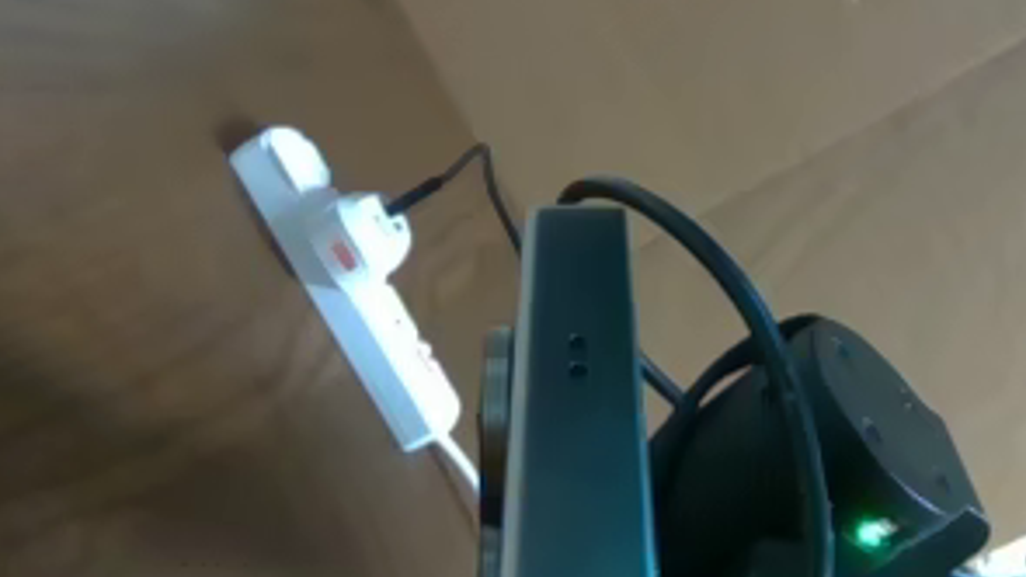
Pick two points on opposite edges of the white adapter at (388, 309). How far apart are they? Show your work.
Physical span ≈ 20.8 cm
Opposite edges: (278, 131), (455, 418)
Span in the image = √((455 − 278)² + (418 − 131)²) = 337 px
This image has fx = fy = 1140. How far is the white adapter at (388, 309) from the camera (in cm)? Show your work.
Depth = focal length × physical span / span in the image = 1140 × 20.8 / 337 = 70.4 cm
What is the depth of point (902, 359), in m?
1.006
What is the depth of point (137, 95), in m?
0.616
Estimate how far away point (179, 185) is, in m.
0.613
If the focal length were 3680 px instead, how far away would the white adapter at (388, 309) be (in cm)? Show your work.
Depth = focal length × physical span / span in the image = 3680 × 20.8 / 337 = 227.1 cm
